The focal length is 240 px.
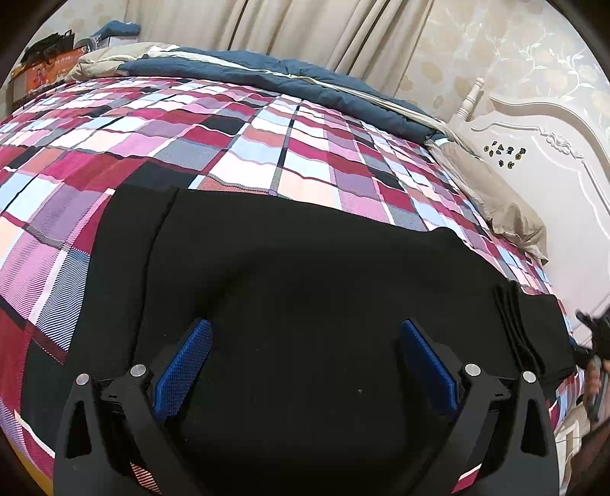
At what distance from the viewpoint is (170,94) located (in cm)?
35.7

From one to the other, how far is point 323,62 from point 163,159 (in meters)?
1.455

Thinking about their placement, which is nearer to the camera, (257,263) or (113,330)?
(113,330)

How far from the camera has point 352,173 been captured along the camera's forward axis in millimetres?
318

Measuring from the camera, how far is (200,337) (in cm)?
8.8

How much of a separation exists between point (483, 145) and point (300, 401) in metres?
1.367

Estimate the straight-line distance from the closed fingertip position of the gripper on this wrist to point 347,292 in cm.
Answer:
3.0

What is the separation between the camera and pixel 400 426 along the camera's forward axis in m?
0.090

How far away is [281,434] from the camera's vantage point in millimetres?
78

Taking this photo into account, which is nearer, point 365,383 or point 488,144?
point 365,383

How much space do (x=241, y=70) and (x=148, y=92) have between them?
0.346 metres

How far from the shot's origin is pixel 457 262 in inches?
8.06

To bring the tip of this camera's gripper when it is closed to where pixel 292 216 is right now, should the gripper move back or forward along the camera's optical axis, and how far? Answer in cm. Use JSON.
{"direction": "forward", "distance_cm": 2.7}

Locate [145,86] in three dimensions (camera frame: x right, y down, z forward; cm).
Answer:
(-41.5, -44.0, 37.7)

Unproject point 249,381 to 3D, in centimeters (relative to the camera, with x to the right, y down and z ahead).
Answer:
(-2.5, 5.6, 9.1)

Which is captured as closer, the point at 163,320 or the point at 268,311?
the point at 163,320

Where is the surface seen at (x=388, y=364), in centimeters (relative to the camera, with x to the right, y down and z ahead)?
(4.7, 6.1, 11.5)

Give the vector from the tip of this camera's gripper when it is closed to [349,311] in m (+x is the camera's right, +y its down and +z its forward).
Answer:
(0.026, -0.002, 0.001)

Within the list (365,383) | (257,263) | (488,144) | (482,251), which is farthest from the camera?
(488,144)

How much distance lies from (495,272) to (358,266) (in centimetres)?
23.0

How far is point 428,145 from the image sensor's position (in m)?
0.768

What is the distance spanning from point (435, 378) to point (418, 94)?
175.1 cm

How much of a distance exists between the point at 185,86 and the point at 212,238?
0.591 meters

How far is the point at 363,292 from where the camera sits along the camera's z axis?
0.471 ft

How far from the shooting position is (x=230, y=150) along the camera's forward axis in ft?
0.788

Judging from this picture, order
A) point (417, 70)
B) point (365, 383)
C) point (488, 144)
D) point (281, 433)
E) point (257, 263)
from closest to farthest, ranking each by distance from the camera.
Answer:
point (281, 433), point (365, 383), point (257, 263), point (488, 144), point (417, 70)

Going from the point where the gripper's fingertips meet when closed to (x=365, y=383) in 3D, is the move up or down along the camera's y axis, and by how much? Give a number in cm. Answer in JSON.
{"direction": "down", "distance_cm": 3.1}
